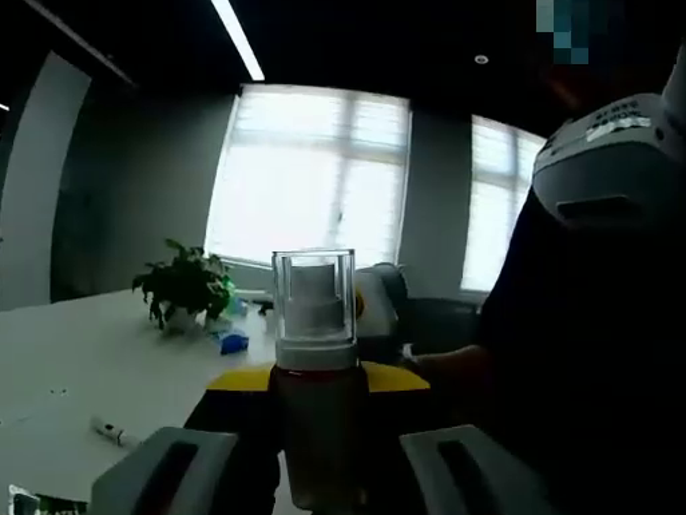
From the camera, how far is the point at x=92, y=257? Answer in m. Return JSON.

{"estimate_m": 2.31}

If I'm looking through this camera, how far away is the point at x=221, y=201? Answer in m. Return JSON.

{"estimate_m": 2.48}

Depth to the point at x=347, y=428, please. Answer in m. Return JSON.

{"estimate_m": 0.10}

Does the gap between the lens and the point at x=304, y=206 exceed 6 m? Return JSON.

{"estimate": false}

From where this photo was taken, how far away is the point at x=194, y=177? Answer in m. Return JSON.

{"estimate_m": 2.40}

